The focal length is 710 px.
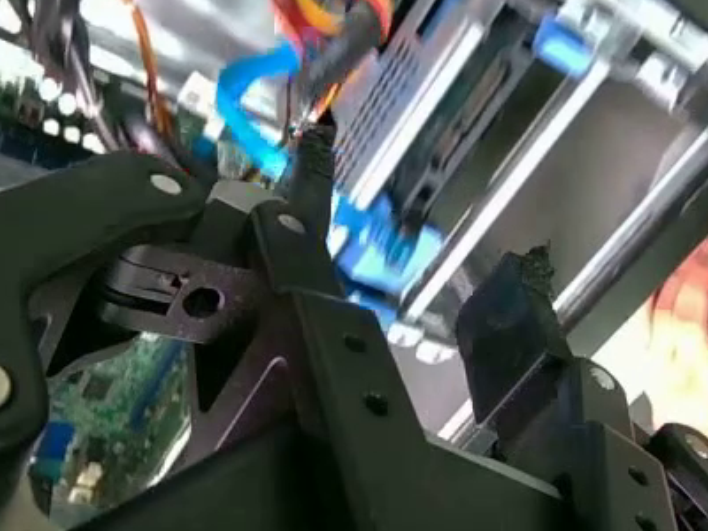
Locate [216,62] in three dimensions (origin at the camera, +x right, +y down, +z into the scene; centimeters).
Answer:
(-6.6, -9.8, 34.2)

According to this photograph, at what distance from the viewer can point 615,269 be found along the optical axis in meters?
0.24

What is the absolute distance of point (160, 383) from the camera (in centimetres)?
41.6

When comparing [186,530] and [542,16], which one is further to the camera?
[542,16]

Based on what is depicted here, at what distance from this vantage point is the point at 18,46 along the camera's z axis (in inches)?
11.96

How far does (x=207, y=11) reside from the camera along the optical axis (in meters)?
0.33

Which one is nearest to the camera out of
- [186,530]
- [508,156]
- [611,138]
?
[186,530]

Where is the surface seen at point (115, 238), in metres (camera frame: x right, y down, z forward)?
(-0.030, -0.003, 0.089)

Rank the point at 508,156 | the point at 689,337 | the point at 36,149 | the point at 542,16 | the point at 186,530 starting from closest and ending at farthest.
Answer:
the point at 186,530 < the point at 542,16 < the point at 508,156 < the point at 36,149 < the point at 689,337

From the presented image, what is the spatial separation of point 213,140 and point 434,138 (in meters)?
0.12

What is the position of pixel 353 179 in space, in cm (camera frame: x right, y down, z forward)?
(0.0, -2.9, 24.1)

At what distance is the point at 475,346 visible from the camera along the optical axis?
141 millimetres

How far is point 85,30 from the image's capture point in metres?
0.25

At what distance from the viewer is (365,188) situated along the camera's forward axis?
0.755 feet

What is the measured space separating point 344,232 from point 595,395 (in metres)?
0.14

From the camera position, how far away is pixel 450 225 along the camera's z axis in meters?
0.24

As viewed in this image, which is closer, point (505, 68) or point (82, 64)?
point (505, 68)

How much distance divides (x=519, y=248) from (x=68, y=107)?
0.21m

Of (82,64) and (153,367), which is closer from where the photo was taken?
(82,64)

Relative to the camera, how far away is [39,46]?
238 millimetres

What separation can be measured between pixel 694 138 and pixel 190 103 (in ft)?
0.62

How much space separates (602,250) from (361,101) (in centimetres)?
10.1

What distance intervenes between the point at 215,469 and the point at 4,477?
0.063 ft
